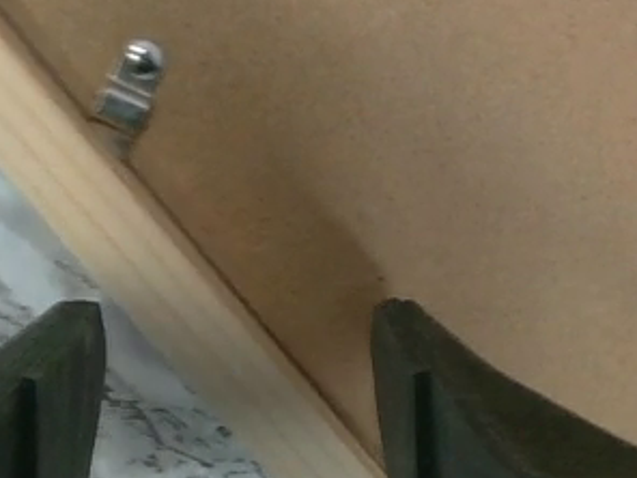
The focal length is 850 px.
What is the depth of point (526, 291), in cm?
16.0
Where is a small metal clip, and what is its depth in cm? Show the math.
Position in the image: (125, 100)
Opposite edges: (113, 131), (156, 44)
Apparent size = √((156 - 113)² + (131 - 44)²) = 97 px
Real size ≈ 1.7 cm
Depth = focal length · real size / apparent size = 850 · 1.7 / 97 = 14.9 cm
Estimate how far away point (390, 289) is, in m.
0.158
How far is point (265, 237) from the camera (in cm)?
15.4
